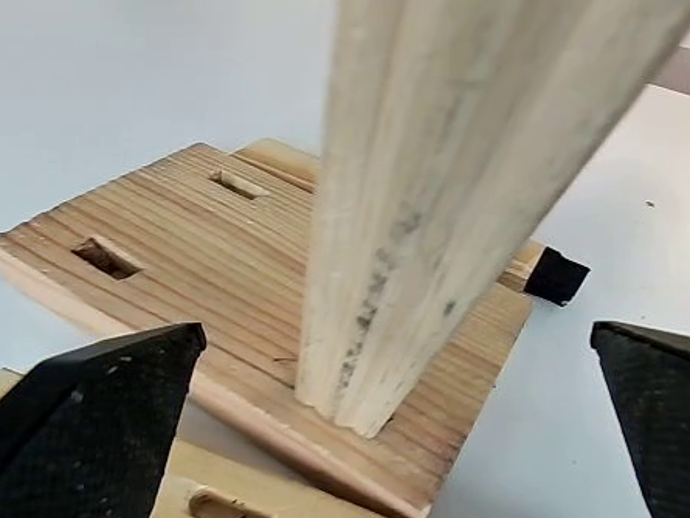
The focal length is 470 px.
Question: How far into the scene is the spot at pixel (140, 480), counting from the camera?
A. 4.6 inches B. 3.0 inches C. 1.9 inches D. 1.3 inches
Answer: B. 3.0 inches

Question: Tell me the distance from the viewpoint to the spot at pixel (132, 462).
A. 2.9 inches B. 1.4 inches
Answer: A. 2.9 inches

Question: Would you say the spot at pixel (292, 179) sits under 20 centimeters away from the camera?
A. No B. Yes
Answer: A. No

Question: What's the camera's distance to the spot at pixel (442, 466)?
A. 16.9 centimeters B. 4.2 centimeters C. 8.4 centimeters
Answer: A. 16.9 centimeters

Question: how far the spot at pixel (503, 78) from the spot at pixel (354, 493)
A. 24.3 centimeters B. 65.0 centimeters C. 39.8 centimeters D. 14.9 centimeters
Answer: D. 14.9 centimeters

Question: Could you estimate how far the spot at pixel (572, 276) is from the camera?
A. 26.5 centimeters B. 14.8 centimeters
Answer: A. 26.5 centimeters

